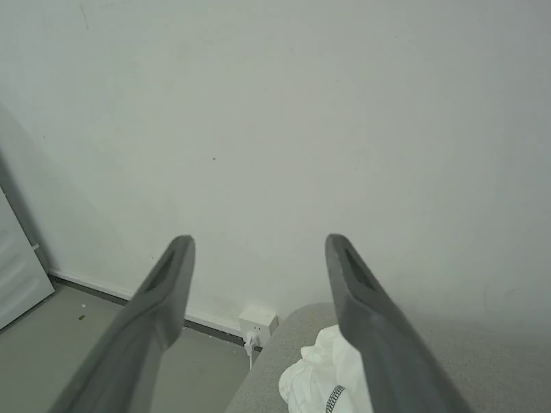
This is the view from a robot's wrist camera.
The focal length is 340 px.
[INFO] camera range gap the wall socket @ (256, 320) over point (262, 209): 5.7 in.
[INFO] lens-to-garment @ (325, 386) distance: 12.4 in.
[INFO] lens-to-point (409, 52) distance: 17.7 in.
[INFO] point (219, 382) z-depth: 35.6 in.
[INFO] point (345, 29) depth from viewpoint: 18.5 in.
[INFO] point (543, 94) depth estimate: 16.1 in.
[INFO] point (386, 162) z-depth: 21.2 in.
